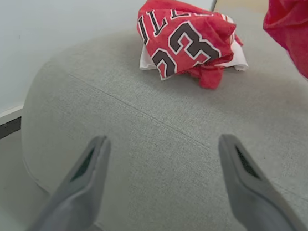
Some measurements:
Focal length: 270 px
Estimate the distance from the camera to the spot at x=154, y=17. Give it in inches. Answer in JSON.
Answer: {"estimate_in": 15}
The spot at x=257, y=208 and the jersey at x=188, y=44: how much farther off is the second one in inches? Answer in JSON.
Answer: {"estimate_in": 10}
How far from the camera would you say the grey woven seat at x=191, y=159 is in inches? Answer in JSON.
Answer: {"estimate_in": 13}
